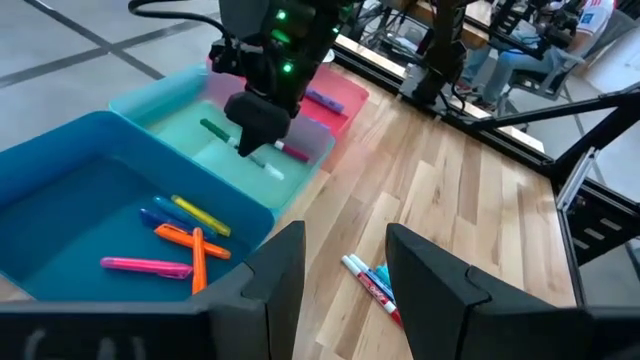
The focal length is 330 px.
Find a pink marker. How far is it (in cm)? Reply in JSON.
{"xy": [174, 270], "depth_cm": 34.0}
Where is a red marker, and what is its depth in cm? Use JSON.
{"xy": [381, 298], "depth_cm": 40.4}
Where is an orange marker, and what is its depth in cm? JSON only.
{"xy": [167, 231], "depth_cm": 36.3}
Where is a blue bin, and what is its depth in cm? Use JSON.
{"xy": [85, 174], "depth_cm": 38.9}
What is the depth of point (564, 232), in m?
0.644
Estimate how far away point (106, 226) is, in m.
0.358
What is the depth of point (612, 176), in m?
2.652
